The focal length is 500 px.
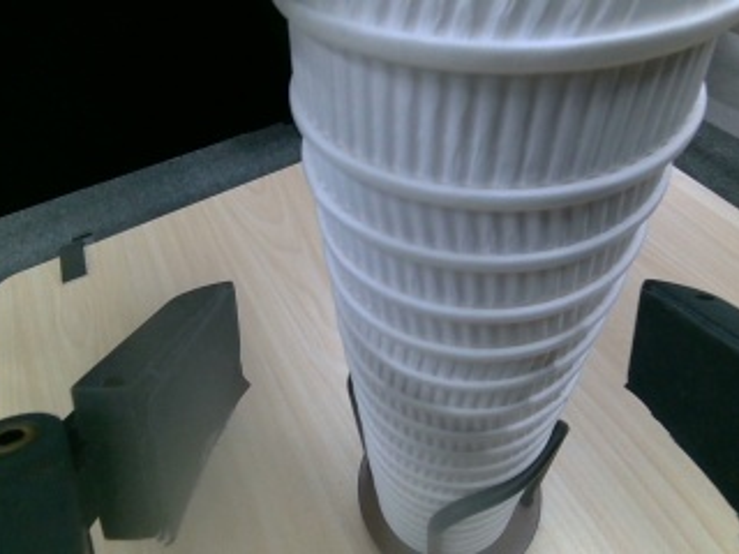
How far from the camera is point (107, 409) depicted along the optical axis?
0.204 feet

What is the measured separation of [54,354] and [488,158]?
0.426 metres

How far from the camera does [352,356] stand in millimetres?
148

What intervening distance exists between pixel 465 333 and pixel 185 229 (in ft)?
1.367

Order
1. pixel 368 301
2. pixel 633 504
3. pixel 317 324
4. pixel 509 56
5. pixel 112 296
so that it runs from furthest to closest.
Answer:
pixel 112 296
pixel 317 324
pixel 633 504
pixel 368 301
pixel 509 56

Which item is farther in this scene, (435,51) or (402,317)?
(402,317)

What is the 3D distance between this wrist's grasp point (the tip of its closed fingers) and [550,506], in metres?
0.240

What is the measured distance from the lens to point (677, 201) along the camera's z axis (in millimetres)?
432

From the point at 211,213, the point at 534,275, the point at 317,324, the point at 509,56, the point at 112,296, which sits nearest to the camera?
the point at 509,56

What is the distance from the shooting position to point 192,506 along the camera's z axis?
0.314 metres

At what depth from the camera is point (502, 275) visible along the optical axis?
0.090 meters

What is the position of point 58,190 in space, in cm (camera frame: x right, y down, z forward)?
(-82.1, -23.0, 135.4)

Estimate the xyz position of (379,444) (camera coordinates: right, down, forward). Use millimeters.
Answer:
(4, 62, 185)

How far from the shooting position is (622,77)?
0.211 ft

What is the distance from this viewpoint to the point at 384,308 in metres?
0.108

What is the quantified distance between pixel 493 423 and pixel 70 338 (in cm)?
38.3

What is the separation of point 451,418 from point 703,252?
366 mm

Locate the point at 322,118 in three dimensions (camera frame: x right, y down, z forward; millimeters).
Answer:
(-8, -27, 85)

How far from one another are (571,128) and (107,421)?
0.072 metres

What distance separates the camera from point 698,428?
0.260ft

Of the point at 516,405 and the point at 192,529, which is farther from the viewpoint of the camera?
the point at 192,529

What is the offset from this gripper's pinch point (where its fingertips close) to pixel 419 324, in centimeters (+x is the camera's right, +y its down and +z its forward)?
(-0.3, 0.4, -0.5)

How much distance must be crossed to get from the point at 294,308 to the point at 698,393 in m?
0.342

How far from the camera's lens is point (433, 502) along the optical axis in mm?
195

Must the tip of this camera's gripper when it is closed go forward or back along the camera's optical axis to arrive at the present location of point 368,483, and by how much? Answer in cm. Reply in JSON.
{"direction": "forward", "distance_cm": 18.4}

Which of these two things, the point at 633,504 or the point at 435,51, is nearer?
the point at 435,51

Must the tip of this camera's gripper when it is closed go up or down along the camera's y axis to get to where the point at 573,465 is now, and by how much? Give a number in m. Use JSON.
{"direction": "down", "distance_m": 0.110}
